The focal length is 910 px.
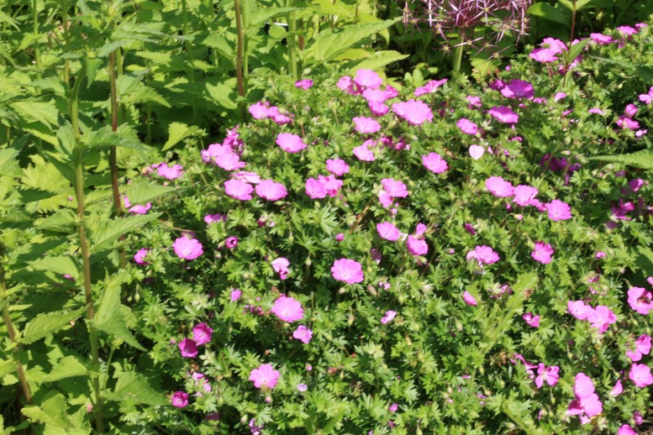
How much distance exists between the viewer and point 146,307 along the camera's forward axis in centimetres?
278

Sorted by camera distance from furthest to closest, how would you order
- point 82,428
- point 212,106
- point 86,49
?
point 212,106 > point 82,428 > point 86,49

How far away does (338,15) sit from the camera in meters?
4.37

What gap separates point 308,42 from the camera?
4.11 m

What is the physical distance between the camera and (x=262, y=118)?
3.15 m

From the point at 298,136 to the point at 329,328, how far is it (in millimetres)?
755

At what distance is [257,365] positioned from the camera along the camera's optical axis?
2.65 m

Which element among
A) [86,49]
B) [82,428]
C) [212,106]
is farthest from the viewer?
[212,106]

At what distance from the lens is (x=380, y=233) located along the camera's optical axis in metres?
2.82

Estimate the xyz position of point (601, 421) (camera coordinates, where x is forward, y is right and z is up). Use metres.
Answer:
(2.88, 0.87, -0.64)

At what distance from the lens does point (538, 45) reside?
15.9ft

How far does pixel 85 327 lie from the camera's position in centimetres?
295

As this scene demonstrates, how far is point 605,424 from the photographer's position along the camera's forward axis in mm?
2912

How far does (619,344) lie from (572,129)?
2.82 feet

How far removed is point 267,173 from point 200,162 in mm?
286

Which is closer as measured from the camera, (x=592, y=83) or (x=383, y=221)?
(x=383, y=221)

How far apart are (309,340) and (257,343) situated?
0.22 metres

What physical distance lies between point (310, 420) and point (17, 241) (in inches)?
38.5

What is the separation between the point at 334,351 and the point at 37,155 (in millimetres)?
1386

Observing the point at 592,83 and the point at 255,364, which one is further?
the point at 592,83

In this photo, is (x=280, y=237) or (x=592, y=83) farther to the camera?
(x=592, y=83)

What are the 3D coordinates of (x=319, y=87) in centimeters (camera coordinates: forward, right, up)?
(338, -3, 48)

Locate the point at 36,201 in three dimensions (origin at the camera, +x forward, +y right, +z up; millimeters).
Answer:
(2710, -870, 50)
